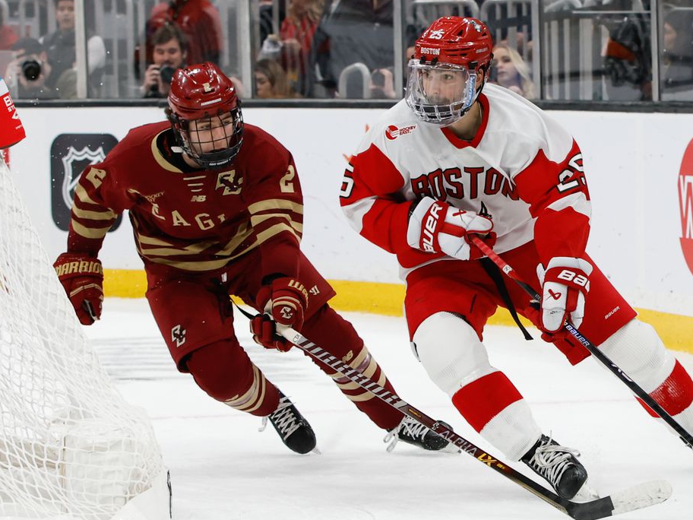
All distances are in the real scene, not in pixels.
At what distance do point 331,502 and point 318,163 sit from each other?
6.16 metres

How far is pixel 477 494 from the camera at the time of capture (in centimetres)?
645

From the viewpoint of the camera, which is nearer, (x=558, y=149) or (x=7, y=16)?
(x=558, y=149)

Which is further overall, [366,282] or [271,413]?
[366,282]

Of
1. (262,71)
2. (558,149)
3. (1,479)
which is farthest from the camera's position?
(262,71)

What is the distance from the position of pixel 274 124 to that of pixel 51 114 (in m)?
1.34

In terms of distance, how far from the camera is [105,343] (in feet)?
36.6

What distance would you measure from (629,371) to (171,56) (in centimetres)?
766

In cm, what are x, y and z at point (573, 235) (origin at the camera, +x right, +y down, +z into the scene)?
(50, -5, 626)

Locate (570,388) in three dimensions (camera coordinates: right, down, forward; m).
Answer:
(0.71, 0.41, 9.00)

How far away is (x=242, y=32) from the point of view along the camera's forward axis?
13509 millimetres

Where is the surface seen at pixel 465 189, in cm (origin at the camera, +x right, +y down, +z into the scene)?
(27, -16, 655)

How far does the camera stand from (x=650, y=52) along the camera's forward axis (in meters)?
11.0

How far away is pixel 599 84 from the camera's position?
450 inches

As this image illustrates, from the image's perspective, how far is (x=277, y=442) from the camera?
25.4 feet

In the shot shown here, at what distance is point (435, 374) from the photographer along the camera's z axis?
634 cm

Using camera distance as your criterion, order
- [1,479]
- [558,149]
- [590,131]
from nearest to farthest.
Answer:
1. [1,479]
2. [558,149]
3. [590,131]

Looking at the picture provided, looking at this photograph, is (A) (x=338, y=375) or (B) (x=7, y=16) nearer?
(A) (x=338, y=375)

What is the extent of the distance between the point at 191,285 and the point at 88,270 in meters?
0.38

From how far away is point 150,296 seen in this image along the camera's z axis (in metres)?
7.17

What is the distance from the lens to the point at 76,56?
1399 centimetres

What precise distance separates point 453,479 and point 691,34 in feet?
14.2

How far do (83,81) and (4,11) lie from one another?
77cm
